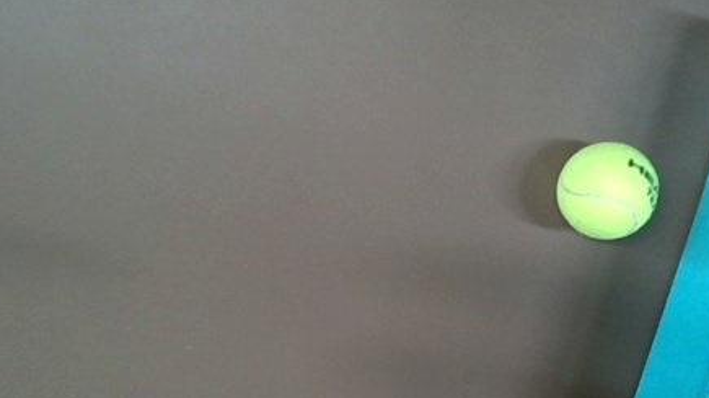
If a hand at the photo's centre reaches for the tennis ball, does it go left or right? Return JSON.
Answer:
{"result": "right"}
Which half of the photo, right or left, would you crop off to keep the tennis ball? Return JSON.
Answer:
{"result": "left"}
